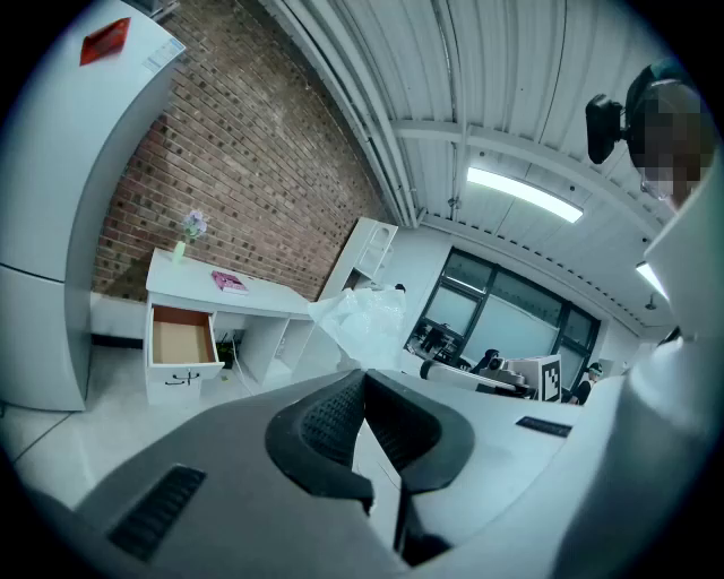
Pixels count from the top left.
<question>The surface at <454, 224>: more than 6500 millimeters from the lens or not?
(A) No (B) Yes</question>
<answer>(A)</answer>
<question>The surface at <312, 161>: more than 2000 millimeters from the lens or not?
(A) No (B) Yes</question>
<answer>(A)</answer>
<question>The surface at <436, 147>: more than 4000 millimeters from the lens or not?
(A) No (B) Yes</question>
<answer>(A)</answer>
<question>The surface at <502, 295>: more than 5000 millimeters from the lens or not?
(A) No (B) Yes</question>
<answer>(A)</answer>
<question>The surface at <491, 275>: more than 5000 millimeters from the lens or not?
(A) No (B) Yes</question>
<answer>(A)</answer>
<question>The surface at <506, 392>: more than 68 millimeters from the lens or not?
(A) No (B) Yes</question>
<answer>(B)</answer>
